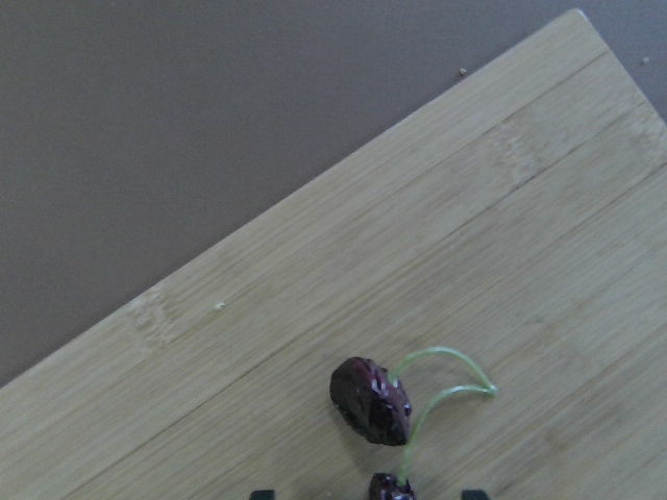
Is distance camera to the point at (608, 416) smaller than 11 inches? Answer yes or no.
Yes
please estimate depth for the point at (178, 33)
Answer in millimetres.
187 millimetres
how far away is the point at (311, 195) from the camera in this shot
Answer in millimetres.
172 millimetres
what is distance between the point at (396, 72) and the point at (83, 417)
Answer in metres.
0.167 metres
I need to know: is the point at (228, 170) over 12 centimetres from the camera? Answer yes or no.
Yes
